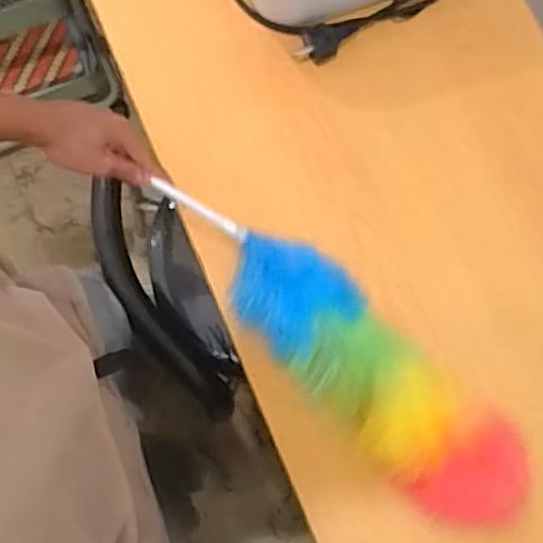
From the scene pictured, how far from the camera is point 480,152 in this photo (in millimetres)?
732

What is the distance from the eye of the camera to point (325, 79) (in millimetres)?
748

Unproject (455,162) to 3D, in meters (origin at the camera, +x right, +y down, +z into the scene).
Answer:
(0.188, -0.112, 0.731)

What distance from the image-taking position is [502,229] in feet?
2.356

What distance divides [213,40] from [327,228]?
23.5 centimetres

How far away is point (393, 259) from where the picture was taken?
2.351 feet

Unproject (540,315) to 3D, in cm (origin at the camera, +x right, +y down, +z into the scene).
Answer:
(26.0, 4.2, 69.4)

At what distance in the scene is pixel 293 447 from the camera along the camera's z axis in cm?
67.9

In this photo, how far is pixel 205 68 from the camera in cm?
74.5

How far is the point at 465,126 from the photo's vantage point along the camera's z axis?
73.6 cm

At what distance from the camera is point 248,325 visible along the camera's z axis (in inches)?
27.20

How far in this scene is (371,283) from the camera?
0.708 metres

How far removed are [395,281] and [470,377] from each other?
117mm

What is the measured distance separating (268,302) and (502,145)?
291 millimetres

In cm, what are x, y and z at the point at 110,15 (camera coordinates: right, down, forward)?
(-17.2, -27.4, 76.2)

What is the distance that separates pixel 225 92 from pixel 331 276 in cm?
22.5

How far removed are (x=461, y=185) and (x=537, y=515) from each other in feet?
1.049

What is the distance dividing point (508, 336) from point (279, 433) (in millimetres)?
239
